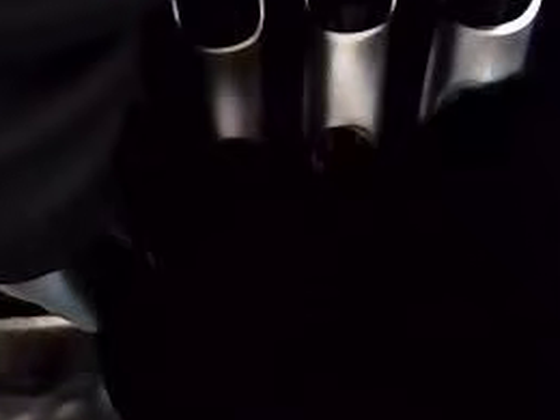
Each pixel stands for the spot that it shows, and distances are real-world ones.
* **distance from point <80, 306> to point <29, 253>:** 29 mm
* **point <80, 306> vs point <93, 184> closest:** Point <93, 184>
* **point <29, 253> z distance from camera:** 87 mm
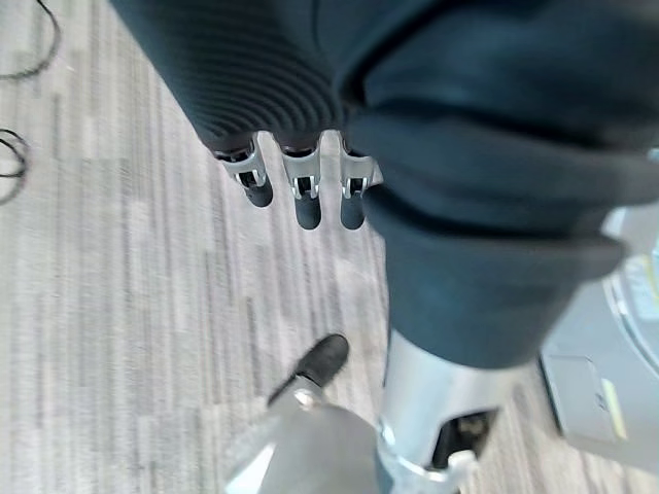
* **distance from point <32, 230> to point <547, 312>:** 685 mm
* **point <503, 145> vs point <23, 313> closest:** Point <503, 145>
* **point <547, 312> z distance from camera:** 58 mm
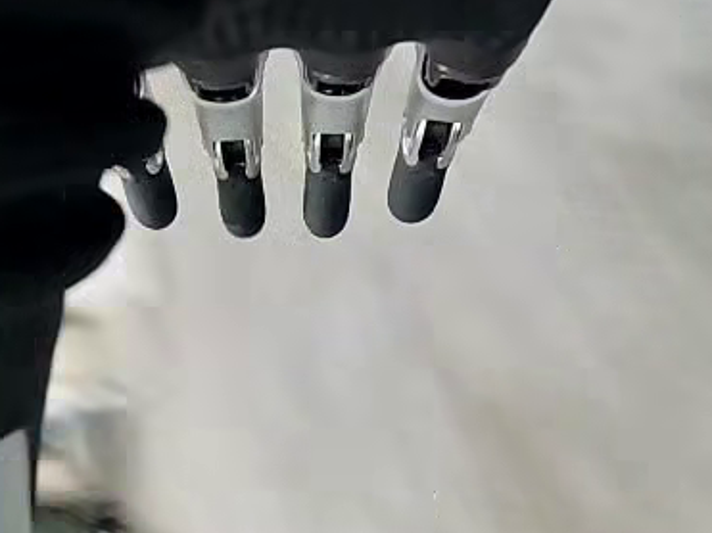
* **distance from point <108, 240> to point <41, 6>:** 24 mm
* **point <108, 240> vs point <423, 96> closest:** Point <108, 240>
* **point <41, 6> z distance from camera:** 47 mm
